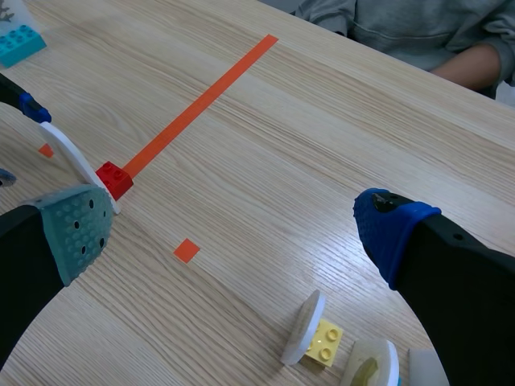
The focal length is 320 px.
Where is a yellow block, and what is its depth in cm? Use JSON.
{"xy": [324, 345], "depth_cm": 26.1}
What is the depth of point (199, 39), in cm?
46.8
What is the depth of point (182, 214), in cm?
33.5
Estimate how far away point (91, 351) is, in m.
0.27
